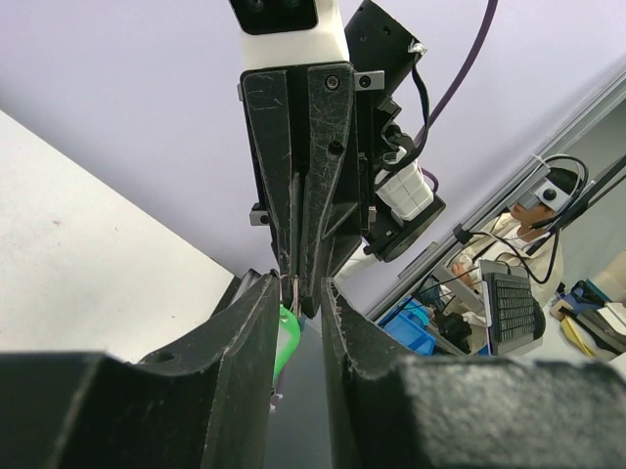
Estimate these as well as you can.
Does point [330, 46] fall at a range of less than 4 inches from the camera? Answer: No.
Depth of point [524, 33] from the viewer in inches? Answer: 26.3 inches.
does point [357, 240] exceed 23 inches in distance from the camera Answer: No.
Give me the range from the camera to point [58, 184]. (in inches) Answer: 28.9 inches.
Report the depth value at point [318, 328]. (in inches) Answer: 37.1 inches.
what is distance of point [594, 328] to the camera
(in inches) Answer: 95.4 inches.
